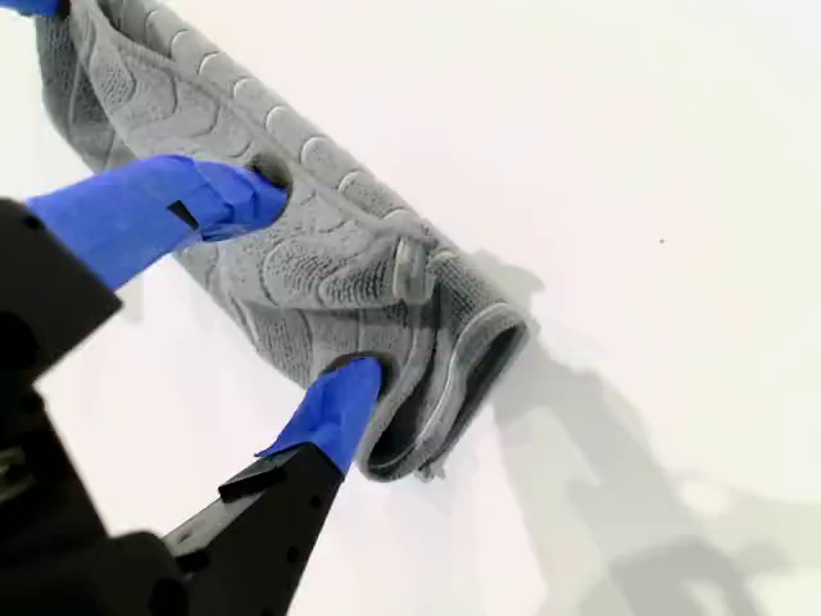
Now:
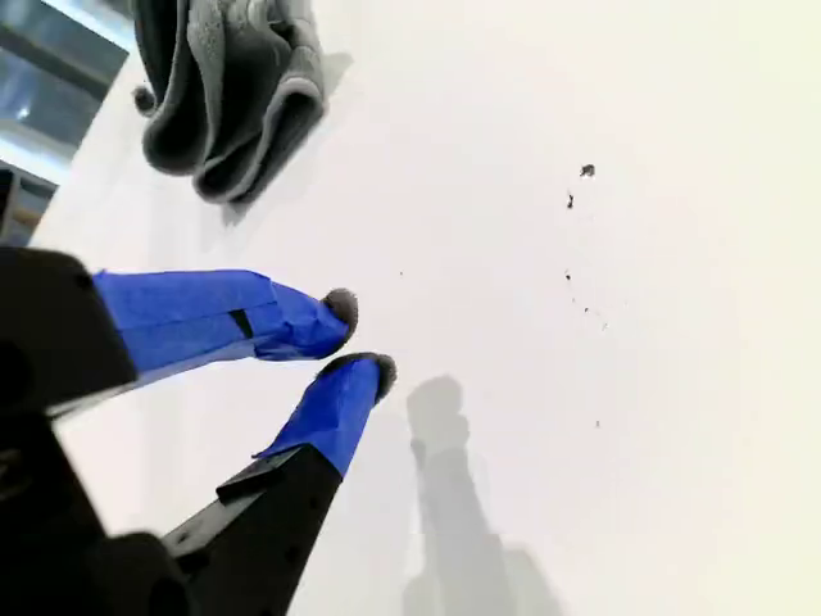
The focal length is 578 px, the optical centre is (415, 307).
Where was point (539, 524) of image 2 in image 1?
out of view
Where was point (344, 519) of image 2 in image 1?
[692, 512]
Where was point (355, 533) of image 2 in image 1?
[718, 523]
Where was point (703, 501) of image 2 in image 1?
out of view
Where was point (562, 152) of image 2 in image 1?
out of view
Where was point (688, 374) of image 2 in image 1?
out of view
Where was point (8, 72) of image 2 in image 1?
out of view
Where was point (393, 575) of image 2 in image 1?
[798, 555]
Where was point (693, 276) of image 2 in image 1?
out of view
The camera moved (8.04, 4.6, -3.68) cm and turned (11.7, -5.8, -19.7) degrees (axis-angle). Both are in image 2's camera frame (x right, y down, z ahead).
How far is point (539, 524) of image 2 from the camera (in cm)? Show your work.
In image 1: out of view, so can't triangulate
Estimated depth ≈ 12.4 cm
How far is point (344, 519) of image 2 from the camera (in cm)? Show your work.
In image 1: (692, 512)
Lens distortion: small
With the camera's turn undone = (692, 512) rotated by (-11.7, 5.8, 19.7) degrees = (682, 783)
Disparity in x = 682 - 344 = 338 px
Pixels from centre = 682 - 415 = 267 px
Depth = (focal length × move right - pixels from centre × move ahead) / disparity = (578 × 8.04 - 267 × (-3.68)) / 338 = (4647.12 - (-982.56)) / 338 = 5629.68 / 338 = 16.7 cm
